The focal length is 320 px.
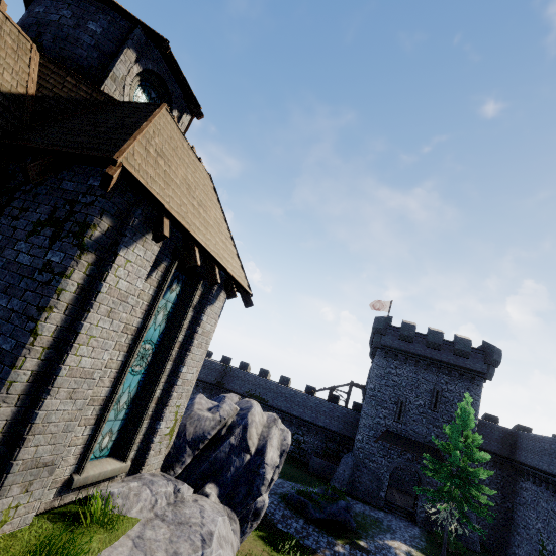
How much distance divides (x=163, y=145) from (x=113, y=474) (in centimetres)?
755

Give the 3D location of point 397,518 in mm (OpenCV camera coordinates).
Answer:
(10257, 20617, 28243)

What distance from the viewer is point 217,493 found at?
389 inches

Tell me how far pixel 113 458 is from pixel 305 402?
3187 cm

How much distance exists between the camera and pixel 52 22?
8789 mm

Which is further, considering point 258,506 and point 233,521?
point 258,506

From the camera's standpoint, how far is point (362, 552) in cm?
1866

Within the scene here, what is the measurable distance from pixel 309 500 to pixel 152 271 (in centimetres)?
2070

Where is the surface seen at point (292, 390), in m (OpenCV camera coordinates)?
(1.66, 13.06, 37.71)

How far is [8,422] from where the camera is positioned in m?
4.83

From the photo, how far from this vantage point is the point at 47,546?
15.4ft

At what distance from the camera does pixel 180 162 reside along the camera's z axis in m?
8.17

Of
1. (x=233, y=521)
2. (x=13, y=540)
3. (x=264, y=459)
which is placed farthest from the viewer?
(x=264, y=459)

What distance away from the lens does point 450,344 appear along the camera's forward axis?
32.5m

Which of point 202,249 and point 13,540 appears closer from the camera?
point 13,540

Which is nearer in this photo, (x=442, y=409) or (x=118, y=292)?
(x=118, y=292)

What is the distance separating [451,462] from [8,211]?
28.0 metres

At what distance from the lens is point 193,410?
11.0 meters

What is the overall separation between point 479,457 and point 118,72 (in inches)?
1125

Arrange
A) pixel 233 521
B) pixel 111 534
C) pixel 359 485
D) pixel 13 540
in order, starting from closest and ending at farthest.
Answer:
pixel 13 540 < pixel 111 534 < pixel 233 521 < pixel 359 485

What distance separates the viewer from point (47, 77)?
7.71m

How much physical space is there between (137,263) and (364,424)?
1253 inches

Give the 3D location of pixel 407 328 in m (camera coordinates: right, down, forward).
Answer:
(13.25, 5.10, 33.46)
